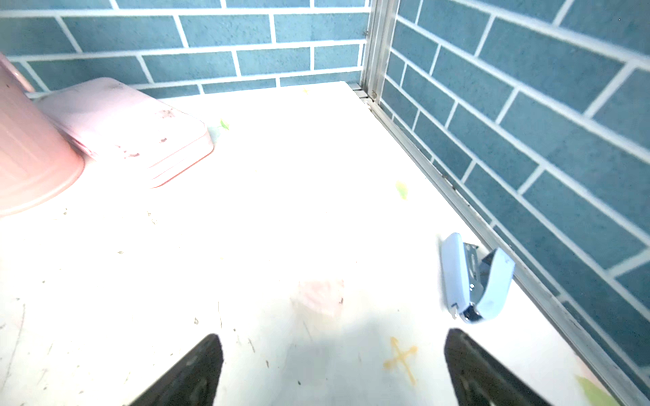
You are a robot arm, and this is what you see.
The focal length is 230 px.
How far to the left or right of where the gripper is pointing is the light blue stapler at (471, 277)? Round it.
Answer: 10 cm right
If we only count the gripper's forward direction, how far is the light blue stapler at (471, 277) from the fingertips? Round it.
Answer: approximately 7 cm
